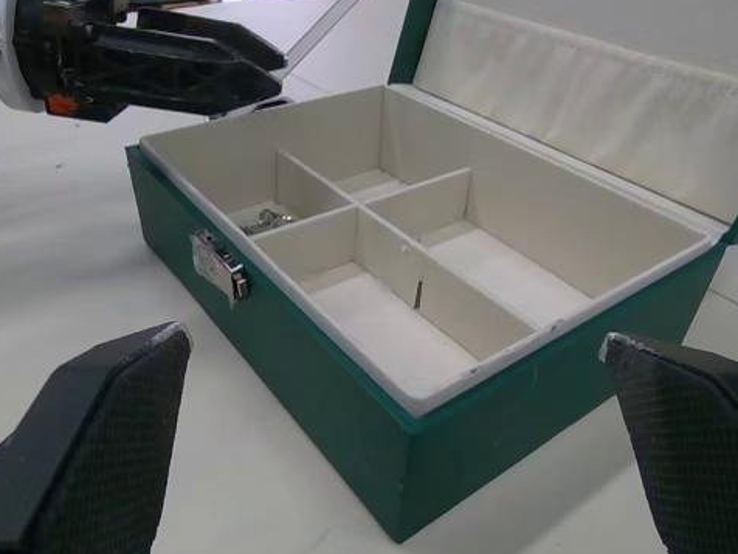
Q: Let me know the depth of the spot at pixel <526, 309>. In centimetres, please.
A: 29.5 cm
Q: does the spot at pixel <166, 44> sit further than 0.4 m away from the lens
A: no
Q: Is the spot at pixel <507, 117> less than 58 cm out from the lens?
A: yes
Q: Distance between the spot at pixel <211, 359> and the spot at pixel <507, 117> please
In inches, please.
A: 8.4 in
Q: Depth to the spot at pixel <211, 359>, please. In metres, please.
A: 0.263 m
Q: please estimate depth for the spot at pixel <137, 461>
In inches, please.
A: 3.0 in
